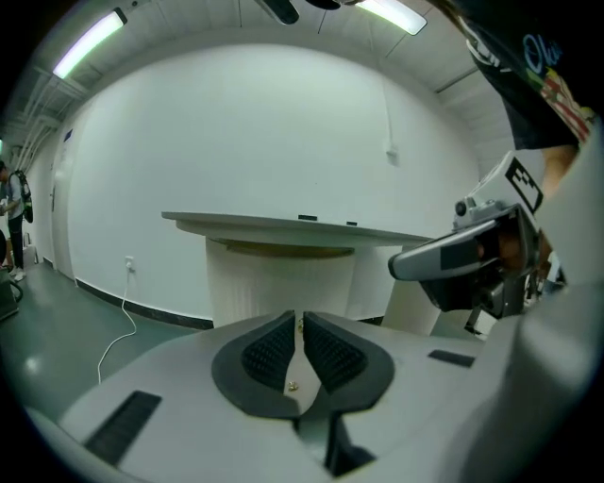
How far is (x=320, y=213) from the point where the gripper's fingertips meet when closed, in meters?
0.753

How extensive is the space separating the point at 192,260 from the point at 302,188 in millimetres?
780

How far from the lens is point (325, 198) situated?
2.684ft

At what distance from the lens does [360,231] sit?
142mm

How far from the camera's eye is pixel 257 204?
757 millimetres

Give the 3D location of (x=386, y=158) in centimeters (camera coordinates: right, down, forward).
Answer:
(60.9, -60.3, 85.8)

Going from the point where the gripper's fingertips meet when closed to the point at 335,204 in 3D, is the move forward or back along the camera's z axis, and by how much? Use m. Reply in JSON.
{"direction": "forward", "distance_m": 0.724}

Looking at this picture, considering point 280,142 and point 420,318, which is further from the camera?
point 280,142

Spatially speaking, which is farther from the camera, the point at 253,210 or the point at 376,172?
the point at 376,172

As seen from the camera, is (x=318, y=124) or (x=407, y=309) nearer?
(x=407, y=309)

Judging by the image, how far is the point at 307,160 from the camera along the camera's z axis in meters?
0.771

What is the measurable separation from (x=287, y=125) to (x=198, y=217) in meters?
0.909

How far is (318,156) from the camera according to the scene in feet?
2.552

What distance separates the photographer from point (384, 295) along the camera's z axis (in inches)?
38.09

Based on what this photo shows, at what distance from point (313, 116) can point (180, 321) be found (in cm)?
161.5

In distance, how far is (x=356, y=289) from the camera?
0.910m

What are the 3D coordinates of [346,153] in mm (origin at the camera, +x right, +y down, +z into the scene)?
(284, -563, 805)

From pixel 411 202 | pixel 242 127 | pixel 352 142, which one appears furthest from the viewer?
pixel 411 202

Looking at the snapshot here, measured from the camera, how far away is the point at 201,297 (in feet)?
2.478

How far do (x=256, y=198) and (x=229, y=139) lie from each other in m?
0.406

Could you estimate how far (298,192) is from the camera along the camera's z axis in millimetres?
787

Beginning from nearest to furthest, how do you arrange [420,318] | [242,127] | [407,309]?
[420,318] → [407,309] → [242,127]

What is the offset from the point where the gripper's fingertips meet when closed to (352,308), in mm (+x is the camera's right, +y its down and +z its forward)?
(348, 433, 815)

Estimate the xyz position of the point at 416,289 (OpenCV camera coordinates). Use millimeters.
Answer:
(540, 229, 548)

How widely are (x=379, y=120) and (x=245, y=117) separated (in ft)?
3.166

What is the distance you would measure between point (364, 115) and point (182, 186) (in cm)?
131.5

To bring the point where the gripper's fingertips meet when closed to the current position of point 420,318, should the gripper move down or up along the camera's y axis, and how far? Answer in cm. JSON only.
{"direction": "down", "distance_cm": 31.6}
